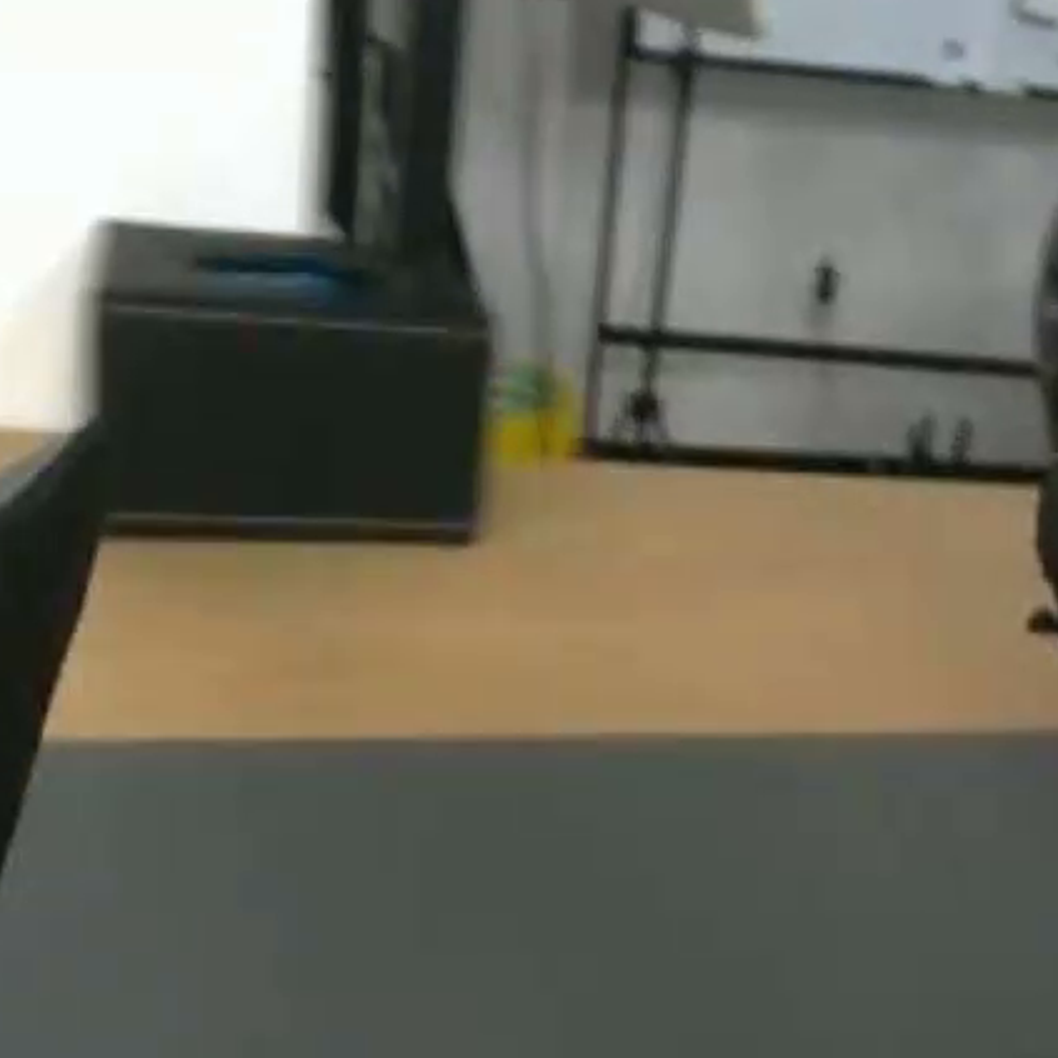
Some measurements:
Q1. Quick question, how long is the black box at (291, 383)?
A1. 19.3 centimetres.

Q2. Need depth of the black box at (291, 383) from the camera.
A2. 60.4 centimetres.

